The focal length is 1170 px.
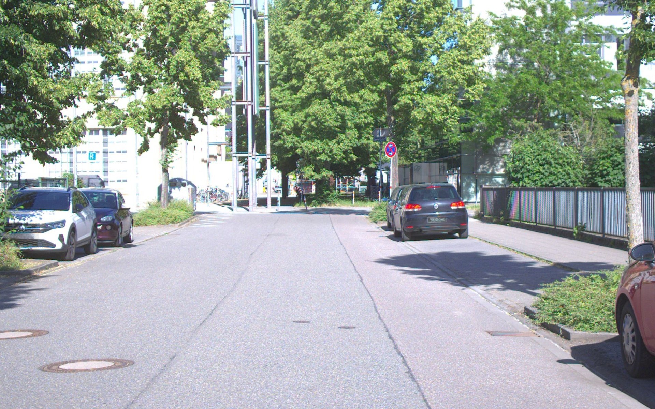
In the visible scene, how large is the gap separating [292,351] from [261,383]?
1691mm

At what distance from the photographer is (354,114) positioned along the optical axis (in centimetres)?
6583

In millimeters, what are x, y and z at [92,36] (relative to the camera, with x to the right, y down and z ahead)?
(-4692, -3284, 23555)

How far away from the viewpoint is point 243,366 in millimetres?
9630

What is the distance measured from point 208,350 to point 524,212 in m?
27.2

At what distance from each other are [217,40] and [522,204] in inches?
553

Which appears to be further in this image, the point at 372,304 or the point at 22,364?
the point at 372,304

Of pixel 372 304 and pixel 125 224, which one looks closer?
pixel 372 304

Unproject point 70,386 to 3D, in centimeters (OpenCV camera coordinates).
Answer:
(-190, 138, 871)

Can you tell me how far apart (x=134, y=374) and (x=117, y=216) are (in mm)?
20276

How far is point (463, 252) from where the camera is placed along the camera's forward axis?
24466 millimetres

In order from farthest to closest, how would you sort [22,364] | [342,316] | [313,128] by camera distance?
[313,128]
[342,316]
[22,364]

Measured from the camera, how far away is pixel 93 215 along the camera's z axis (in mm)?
25187

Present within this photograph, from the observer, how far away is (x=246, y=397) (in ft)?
26.9

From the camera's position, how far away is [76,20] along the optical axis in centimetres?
2218

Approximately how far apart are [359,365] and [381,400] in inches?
59.9

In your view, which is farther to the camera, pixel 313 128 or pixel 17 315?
pixel 313 128

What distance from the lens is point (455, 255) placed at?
23.7 meters

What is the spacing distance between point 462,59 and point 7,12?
83.4ft

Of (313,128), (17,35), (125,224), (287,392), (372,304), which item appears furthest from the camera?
(313,128)

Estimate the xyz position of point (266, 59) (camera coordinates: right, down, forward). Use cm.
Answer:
(-321, -762, 6357)

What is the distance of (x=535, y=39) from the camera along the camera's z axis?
6317cm

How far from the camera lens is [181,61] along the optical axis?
146 ft
